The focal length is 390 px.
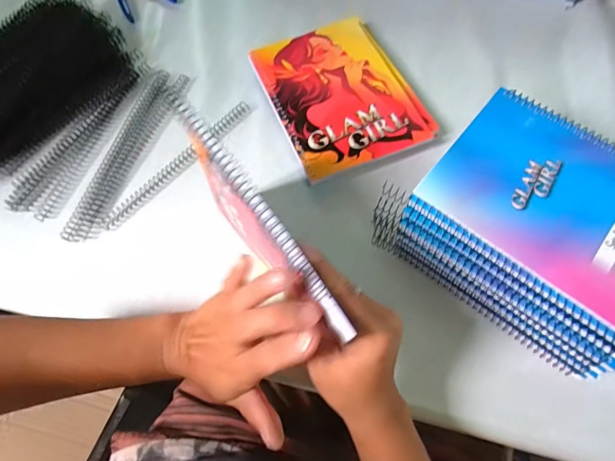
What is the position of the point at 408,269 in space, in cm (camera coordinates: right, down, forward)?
(10.0, 3.9, 38.3)

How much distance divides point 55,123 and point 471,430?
0.537 m

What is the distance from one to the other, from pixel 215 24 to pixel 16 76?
0.796ft

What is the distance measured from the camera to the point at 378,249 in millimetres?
391

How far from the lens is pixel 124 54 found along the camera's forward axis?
478mm

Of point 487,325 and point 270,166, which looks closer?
point 487,325

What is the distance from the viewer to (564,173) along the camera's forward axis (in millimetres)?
328

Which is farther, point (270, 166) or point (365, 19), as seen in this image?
point (365, 19)

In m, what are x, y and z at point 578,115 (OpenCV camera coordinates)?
(0.313, -0.133, 0.448)

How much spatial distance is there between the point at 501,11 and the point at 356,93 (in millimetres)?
263

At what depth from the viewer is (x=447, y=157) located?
1.102ft

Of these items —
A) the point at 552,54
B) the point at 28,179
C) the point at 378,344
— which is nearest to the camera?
the point at 378,344

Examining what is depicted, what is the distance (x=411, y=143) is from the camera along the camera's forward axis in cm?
42.0

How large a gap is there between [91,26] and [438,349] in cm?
52.9

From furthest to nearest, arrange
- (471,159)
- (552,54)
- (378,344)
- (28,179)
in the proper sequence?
(552,54), (28,179), (471,159), (378,344)

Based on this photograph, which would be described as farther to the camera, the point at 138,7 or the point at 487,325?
the point at 138,7

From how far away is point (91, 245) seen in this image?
0.403 metres

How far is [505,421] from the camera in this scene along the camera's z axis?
0.332 metres

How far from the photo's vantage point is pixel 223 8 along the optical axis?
20.82 inches

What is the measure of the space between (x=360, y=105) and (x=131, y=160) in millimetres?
267

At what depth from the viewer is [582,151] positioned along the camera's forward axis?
0.335 m

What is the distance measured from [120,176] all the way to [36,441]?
0.352m

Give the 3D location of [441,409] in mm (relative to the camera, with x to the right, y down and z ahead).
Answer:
(116, 155, 335)
